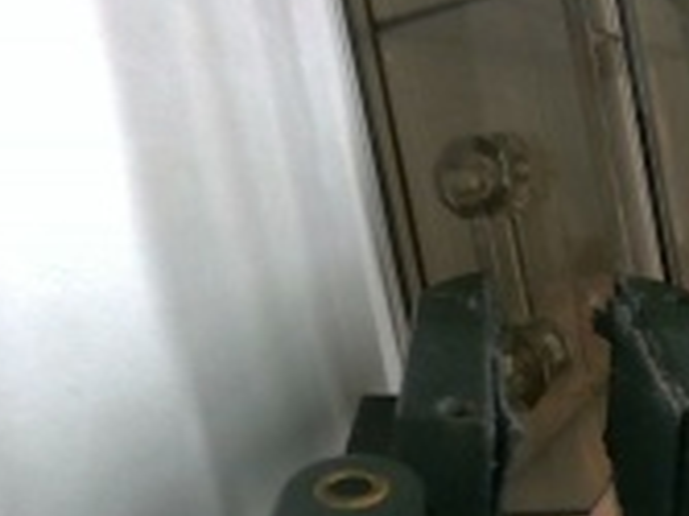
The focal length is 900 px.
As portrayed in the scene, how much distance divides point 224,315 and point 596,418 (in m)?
0.044

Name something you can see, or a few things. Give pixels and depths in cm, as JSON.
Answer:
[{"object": "drawer handle", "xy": [501, 270], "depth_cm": 10.6}]

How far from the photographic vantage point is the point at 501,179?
114 millimetres

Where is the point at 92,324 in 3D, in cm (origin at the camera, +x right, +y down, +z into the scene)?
(-2.2, 0.6, 8.2)

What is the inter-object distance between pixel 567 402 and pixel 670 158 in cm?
3.3

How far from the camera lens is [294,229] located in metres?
0.111

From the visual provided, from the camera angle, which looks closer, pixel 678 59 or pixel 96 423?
pixel 96 423

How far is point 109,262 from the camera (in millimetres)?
85

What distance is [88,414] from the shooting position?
3.16 inches

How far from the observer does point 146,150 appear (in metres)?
0.092

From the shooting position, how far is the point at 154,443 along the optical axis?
8.6cm

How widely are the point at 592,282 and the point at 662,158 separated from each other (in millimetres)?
19

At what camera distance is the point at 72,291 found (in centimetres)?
8.1

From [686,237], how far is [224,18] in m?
0.060

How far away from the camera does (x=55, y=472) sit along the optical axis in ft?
0.250

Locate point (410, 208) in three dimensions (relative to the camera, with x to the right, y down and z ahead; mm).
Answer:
(9, -7, 125)

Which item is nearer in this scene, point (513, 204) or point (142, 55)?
point (142, 55)
